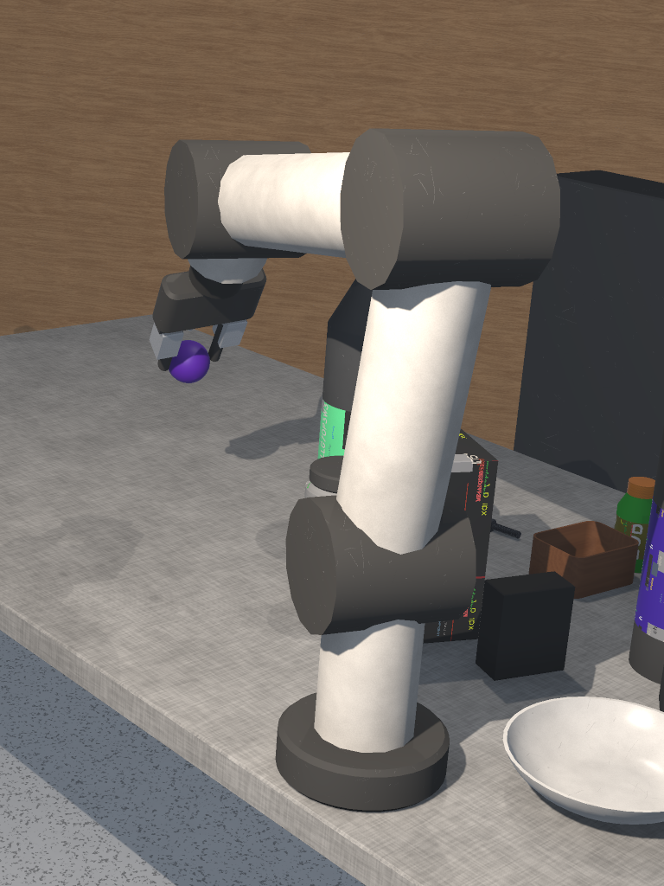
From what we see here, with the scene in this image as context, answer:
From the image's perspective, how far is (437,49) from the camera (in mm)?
3797

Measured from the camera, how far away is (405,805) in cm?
109.7

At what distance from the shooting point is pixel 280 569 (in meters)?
1.49

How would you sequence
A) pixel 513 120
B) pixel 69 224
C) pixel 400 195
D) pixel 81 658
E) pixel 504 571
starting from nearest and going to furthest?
pixel 400 195 < pixel 81 658 < pixel 504 571 < pixel 513 120 < pixel 69 224

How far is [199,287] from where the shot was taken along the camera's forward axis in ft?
4.49

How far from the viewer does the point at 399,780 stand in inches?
42.77

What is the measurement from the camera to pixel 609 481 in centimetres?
335.9

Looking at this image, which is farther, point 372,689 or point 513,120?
point 513,120

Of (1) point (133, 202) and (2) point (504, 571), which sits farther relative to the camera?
(1) point (133, 202)

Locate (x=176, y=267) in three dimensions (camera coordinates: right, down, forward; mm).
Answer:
(-417, -470, 4073)

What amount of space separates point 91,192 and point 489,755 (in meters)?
3.10

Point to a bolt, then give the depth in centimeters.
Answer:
[504,529], 161.0 centimeters

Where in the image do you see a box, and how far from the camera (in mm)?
(524, 625), 1292 mm

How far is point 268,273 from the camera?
4.04 metres

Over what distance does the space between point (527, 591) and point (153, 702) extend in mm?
327

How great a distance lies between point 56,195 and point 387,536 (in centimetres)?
319.9

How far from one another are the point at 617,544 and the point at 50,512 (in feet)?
1.93

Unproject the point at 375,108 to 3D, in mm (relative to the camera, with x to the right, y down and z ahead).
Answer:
(111, -852, 3864)

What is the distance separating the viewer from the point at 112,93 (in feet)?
12.96
